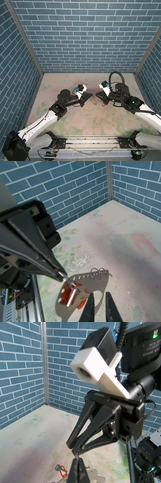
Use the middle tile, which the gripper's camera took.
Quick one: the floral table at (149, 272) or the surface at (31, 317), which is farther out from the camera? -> the surface at (31, 317)
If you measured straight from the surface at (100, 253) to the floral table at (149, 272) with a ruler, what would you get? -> 23 cm
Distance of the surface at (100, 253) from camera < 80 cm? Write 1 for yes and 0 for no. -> 1
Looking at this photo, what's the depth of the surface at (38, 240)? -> 10 cm
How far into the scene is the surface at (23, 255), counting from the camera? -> 9 cm
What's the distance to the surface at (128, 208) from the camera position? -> 62 cm
